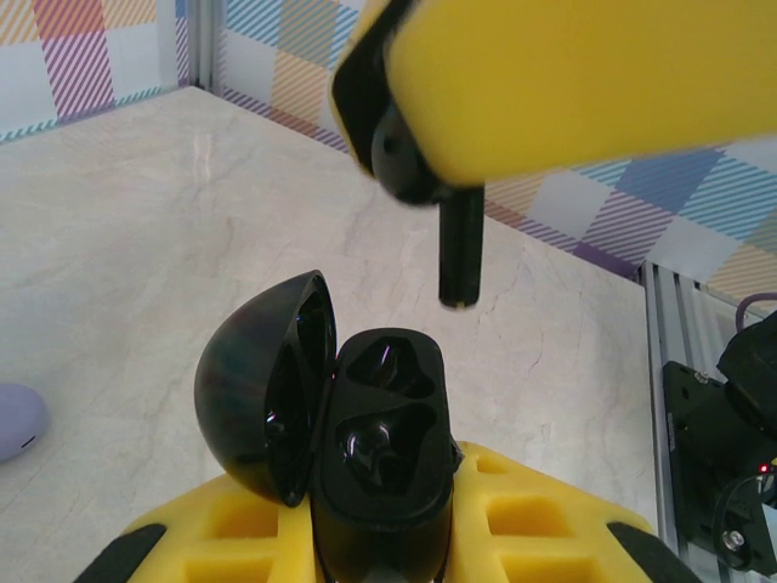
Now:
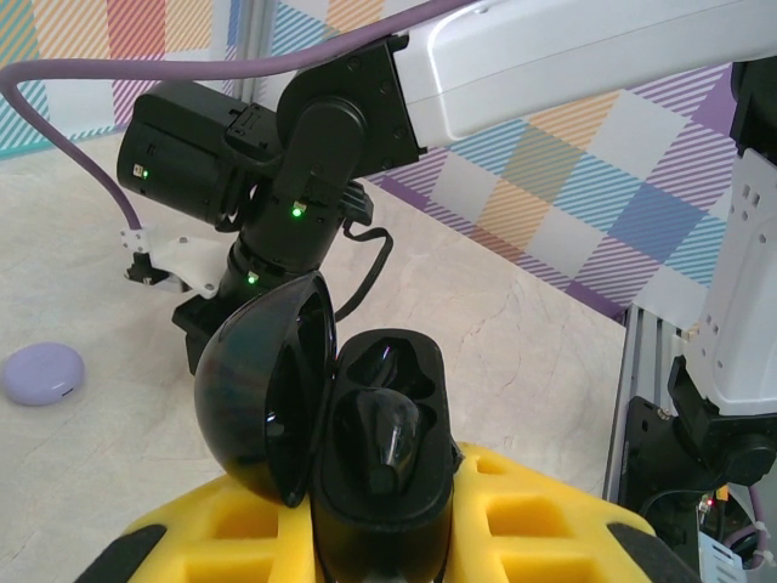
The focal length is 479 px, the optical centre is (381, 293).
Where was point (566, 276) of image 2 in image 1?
[572, 238]
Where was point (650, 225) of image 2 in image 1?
[661, 174]
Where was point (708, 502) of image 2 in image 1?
[763, 469]
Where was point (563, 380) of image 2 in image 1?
[591, 353]
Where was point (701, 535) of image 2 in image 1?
[766, 509]
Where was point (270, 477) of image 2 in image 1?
on the gripper
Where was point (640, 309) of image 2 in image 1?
[654, 265]
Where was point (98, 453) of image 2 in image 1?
[75, 512]
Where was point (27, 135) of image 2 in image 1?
out of view
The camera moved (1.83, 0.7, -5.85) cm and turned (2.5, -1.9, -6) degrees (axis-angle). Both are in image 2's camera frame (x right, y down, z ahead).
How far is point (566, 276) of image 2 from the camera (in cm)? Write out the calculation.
Match in image 1: (572, 238)
Lens distortion: small
With the camera's turn undone = (572, 238) rotated by (-2.5, 1.9, 6) degrees = (594, 280)
Disparity in x = 594 - 566 = 28 px
Pixels from centre = 594 - 381 = 213 px
Depth = (focal length * move right - pixels from centre * move ahead) / disparity = (479 * 1.83 - 213 * (-5.85)) / 28 = (876.57 - (-1246.05)) / 28 = 2122.62 / 28 = 75.8 cm
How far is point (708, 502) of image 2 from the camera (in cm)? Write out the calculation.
Match in image 1: (763, 469)
Lens distortion: small
With the camera's turn undone = (763, 469) rotated by (-2.5, 1.9, 6) degrees = (775, 540)
Disparity in x = 775 - 708 = 67 px
Pixels from centre = 775 - 381 = 394 px
Depth = (focal length * move right - pixels from centre * move ahead) / disparity = (479 * 1.83 - 394 * (-5.85)) / 67 = (876.57 - (-2304.9)) / 67 = 3181.47 / 67 = 47.5 cm
